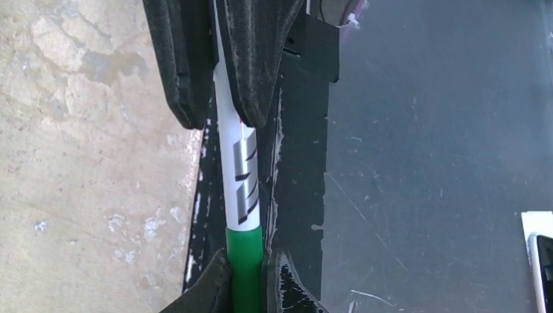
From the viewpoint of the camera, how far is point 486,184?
487 millimetres

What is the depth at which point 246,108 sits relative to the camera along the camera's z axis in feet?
0.33

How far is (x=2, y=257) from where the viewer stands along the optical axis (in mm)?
252

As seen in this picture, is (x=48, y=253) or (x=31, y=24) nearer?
(x=48, y=253)

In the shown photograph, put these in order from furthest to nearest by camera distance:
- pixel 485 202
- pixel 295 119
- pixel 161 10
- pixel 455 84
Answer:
pixel 455 84
pixel 485 202
pixel 295 119
pixel 161 10

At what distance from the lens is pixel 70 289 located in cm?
26.4

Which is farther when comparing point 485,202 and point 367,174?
point 485,202

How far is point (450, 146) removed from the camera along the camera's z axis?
0.48 metres

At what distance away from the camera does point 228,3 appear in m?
0.09

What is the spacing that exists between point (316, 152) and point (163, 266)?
0.541 ft

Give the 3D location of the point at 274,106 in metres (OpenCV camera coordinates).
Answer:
(-0.002, -0.043, 0.377)

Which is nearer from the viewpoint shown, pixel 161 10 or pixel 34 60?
pixel 161 10

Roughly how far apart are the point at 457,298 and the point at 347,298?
0.14 metres

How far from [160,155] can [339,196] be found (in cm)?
15.8

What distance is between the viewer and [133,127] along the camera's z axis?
1.040 ft

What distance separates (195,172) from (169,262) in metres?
0.07

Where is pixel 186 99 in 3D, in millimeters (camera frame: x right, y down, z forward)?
(-21, -13, 101)

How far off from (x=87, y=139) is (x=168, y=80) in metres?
0.23

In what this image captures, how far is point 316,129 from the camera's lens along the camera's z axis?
0.39 m

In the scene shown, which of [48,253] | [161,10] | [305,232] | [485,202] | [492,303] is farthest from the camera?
[485,202]

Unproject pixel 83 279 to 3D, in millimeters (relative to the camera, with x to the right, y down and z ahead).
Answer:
(-124, 79, 269)

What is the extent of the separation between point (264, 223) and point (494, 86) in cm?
39.4

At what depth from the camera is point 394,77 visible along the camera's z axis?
0.46 metres
